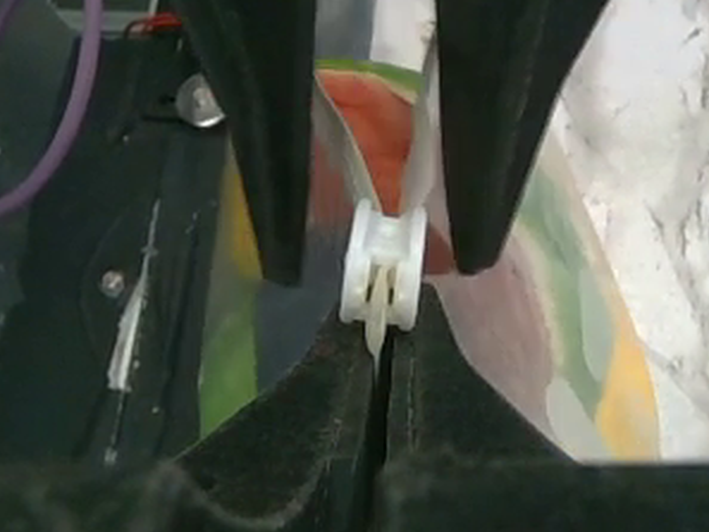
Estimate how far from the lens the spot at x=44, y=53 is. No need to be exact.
About 50 cm

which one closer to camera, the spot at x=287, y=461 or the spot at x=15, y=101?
The spot at x=287, y=461

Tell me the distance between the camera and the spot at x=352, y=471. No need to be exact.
About 8 cm

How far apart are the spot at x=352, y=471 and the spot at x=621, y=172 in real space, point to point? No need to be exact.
About 39 cm

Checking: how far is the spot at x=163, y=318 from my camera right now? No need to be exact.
About 44 cm

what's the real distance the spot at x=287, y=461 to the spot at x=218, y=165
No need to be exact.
About 39 cm

